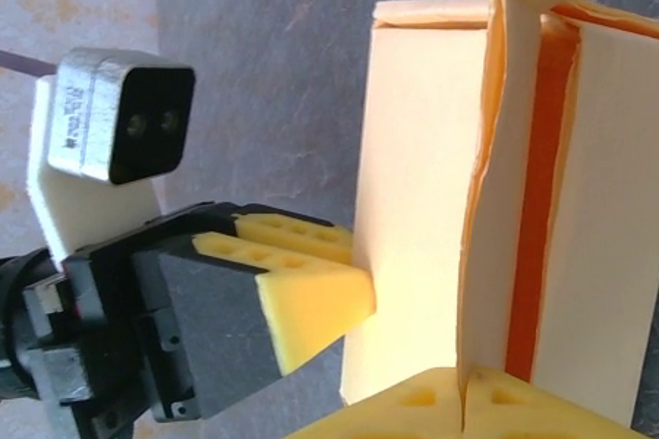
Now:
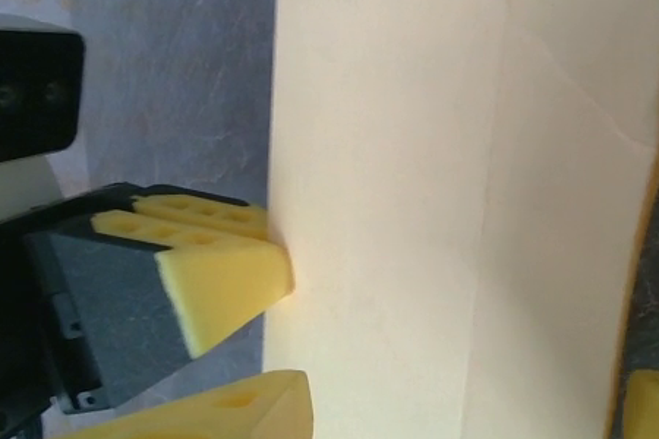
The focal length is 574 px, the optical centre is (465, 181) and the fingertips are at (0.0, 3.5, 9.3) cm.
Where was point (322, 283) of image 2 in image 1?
[401, 306]
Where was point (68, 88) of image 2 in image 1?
[179, 117]
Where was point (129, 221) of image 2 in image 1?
[225, 243]
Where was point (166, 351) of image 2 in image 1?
[258, 368]
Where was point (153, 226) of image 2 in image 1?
[247, 248]
